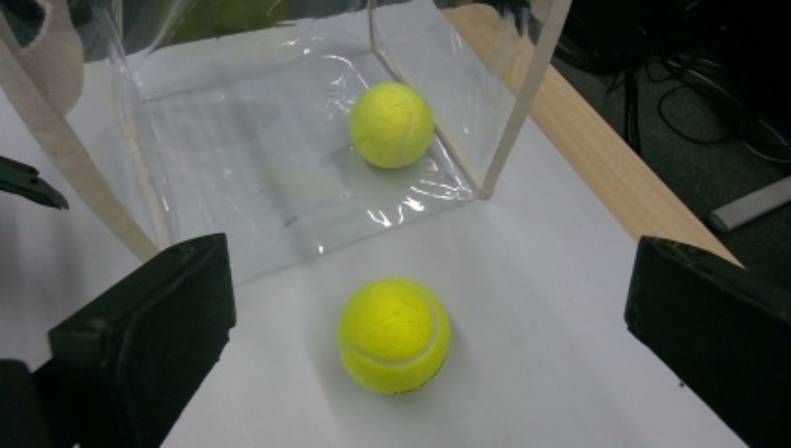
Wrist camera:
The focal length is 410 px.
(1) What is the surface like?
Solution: It is a white tabletop with a light wood-coloured edge.
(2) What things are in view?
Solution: Two tennis balls, a clear plastic bag, cables
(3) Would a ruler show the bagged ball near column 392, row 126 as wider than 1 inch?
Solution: Yes
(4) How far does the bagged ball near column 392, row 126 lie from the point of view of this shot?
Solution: 11.6 inches
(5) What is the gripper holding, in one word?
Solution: Nothing
